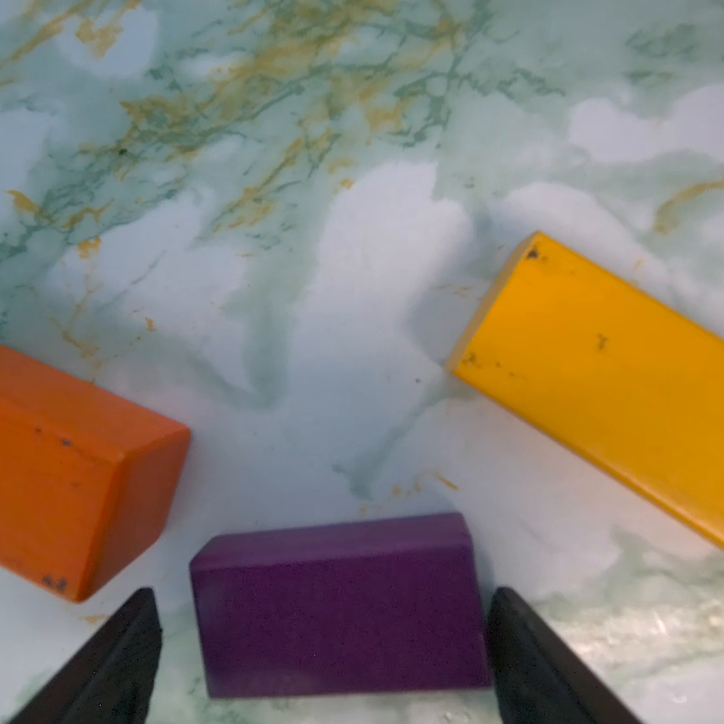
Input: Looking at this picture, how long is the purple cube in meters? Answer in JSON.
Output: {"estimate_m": 0.059}
